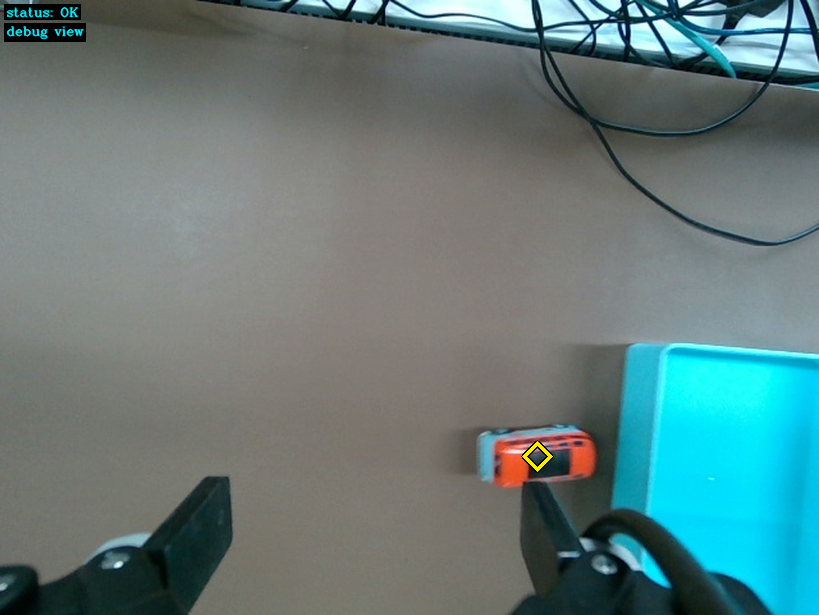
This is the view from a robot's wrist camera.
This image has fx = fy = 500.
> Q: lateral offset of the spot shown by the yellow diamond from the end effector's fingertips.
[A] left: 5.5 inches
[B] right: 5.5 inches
B
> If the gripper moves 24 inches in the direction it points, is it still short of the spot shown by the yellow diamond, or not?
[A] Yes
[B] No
B
